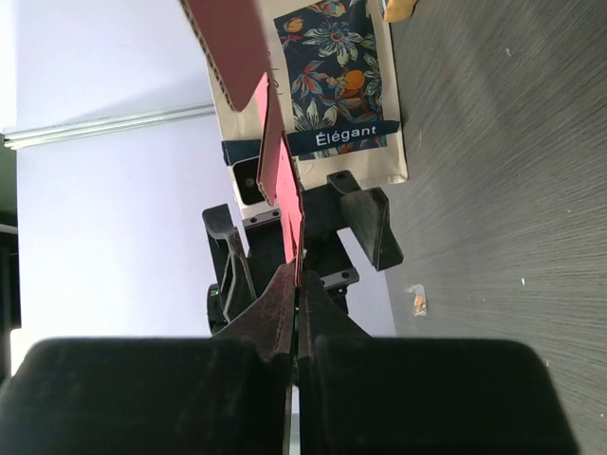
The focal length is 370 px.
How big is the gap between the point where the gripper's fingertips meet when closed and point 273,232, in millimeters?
171

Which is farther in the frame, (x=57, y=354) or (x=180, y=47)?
(x=180, y=47)

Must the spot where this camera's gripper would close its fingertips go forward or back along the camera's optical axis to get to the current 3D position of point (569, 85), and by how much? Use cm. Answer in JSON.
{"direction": "forward", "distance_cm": 5.7}

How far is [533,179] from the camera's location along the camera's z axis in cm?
25.3

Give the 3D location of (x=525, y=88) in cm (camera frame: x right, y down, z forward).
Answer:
(14.7, -9.2, 24.4)

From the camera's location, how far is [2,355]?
93.38 inches

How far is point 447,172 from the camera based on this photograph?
0.40m

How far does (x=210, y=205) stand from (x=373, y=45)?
600 mm

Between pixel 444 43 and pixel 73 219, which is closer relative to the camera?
pixel 444 43

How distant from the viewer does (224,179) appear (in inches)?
38.33

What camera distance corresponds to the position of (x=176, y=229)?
0.96 metres

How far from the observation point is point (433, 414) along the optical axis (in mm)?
30

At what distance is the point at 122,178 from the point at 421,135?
0.82m

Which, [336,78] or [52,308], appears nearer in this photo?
[336,78]

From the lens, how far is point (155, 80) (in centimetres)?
90.3

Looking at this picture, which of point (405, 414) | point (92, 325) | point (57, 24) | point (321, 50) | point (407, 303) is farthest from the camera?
point (92, 325)

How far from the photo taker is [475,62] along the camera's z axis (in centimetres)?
30.3

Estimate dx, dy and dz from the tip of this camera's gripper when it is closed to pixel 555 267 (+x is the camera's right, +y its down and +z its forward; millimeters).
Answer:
(169, 9, 94)

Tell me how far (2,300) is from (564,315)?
3073mm

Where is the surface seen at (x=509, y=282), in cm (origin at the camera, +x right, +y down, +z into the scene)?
(17.0, 4.6, 30.7)

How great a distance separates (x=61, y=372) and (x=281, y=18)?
583mm

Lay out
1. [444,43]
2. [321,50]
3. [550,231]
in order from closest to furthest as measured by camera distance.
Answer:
[550,231], [444,43], [321,50]

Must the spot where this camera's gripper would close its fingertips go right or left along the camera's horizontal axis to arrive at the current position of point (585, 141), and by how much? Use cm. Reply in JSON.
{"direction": "right", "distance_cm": 15.6}

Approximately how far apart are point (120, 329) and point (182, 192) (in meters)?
0.38

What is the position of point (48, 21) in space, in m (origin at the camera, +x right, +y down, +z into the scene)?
(-0.565, -0.455, 0.812)

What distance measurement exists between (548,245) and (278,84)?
14.69 inches

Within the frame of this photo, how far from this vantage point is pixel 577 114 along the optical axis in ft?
0.67
